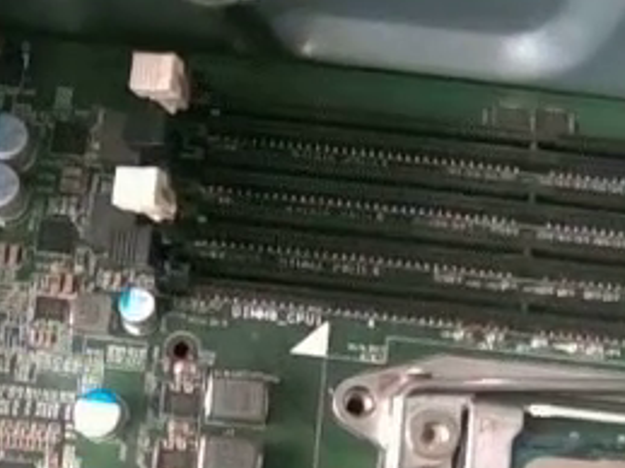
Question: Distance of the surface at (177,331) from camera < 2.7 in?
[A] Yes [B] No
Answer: B

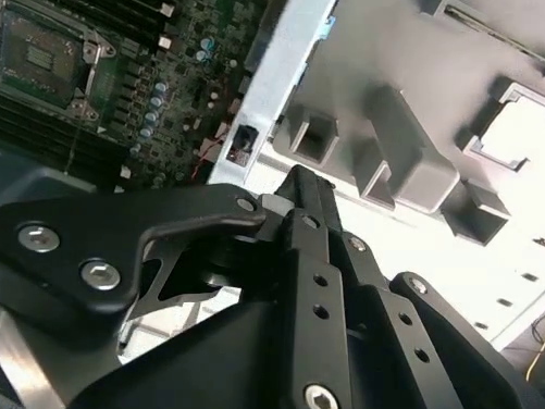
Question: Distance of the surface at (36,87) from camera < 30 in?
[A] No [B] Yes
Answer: B

